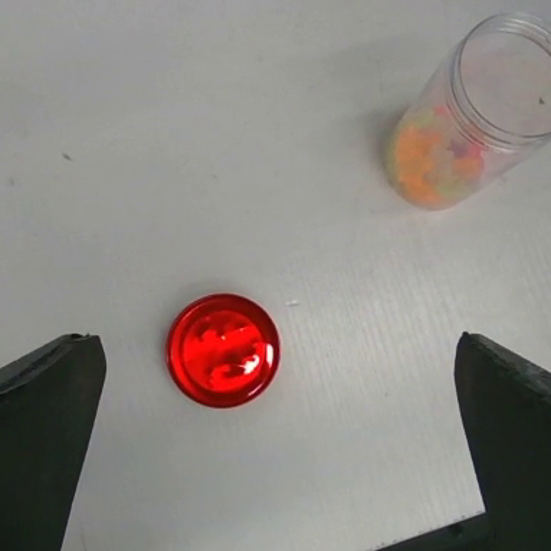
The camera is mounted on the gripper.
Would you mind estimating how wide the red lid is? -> 6.4 cm
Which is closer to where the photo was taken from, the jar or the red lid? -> the jar
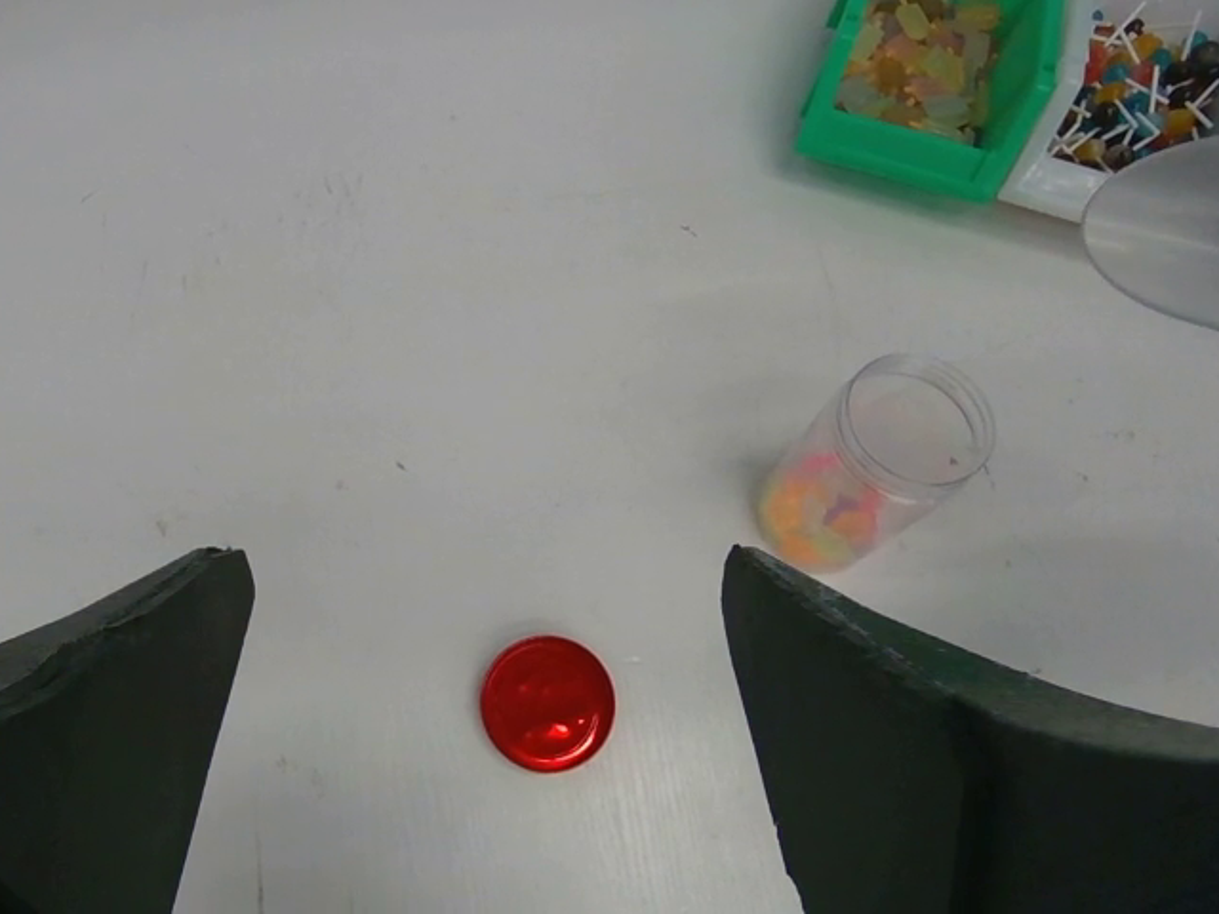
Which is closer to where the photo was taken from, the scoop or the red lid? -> the scoop
